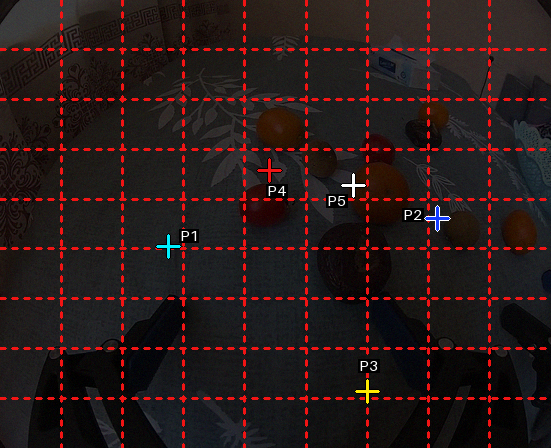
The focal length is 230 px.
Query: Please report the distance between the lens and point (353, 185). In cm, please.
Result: 13.1 cm
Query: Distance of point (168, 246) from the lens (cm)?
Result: 12.8 cm
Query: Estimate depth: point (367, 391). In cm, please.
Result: 7.9 cm
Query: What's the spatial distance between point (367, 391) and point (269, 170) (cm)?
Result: 15.5 cm
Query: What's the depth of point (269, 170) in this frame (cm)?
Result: 17.0 cm
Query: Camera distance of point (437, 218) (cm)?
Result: 13.9 cm
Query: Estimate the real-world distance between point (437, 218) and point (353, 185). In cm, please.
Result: 7.5 cm
